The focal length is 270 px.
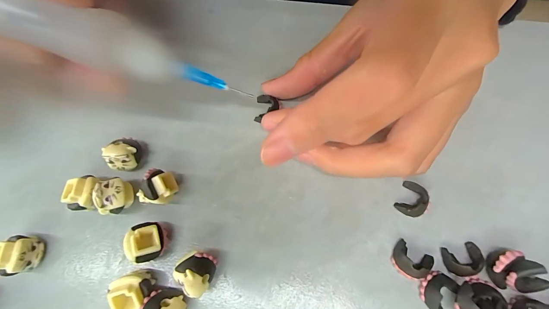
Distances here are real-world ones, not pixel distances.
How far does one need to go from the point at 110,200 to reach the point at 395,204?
0.426 feet

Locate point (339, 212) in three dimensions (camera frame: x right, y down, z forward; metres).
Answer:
(0.031, 0.027, 0.126)

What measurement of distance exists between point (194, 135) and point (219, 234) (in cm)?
5.3

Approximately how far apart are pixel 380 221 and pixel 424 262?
2.4 cm

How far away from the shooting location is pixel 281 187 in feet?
0.431

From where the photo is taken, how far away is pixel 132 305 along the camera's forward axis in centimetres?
10.5

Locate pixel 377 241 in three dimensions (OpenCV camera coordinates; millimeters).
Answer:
(47, 40, 121)

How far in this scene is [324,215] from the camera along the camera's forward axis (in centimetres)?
12.6

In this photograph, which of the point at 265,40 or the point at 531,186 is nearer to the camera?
the point at 531,186

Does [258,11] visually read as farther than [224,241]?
Yes

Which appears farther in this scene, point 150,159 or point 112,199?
point 150,159

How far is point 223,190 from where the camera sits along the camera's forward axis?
0.435 feet

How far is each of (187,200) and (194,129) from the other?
3.8cm

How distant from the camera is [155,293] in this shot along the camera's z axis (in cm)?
11.0

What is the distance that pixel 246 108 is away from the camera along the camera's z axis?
146 mm

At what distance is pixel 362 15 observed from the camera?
0.121 meters

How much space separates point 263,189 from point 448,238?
0.287ft

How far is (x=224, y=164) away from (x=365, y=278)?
0.085 meters

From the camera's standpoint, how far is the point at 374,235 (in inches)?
4.81

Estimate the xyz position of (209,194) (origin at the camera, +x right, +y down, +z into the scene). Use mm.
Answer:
(-32, 20, 132)

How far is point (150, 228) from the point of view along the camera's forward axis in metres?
0.116
